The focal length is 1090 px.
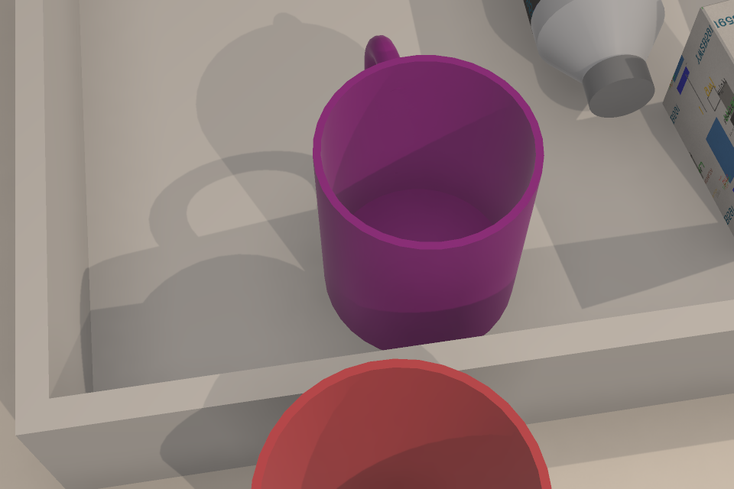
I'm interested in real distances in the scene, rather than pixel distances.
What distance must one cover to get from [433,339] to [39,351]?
157 mm

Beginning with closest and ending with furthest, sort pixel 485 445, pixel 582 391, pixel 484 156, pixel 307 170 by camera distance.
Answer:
pixel 485 445, pixel 582 391, pixel 484 156, pixel 307 170

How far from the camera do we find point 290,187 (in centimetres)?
50.8

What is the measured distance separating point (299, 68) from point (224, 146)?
57 mm

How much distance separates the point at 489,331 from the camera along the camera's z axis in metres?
0.474

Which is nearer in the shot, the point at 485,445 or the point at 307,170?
the point at 485,445

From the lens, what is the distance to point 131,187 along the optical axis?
0.509 meters

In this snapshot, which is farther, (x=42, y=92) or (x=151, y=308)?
(x=151, y=308)

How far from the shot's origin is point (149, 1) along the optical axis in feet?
1.843

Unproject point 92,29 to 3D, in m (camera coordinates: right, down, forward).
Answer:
(-0.139, -0.109, 0.553)

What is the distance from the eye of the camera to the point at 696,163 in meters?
0.509

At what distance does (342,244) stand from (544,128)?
0.159 meters

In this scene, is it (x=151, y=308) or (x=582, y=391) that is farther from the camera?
(x=151, y=308)

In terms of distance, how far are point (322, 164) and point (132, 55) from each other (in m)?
0.191

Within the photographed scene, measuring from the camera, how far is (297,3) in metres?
0.560

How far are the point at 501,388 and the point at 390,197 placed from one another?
4.86 inches

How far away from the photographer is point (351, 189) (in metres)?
0.476

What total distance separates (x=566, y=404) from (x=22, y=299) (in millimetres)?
216

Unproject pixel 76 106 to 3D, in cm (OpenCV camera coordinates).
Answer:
(-13.7, -6.5, 51.3)

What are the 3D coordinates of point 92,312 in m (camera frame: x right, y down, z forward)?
(-0.120, 0.030, 0.479)

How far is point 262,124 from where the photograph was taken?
52.5 cm

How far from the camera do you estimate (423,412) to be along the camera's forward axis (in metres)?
0.374

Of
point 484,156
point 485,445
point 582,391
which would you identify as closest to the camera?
point 485,445
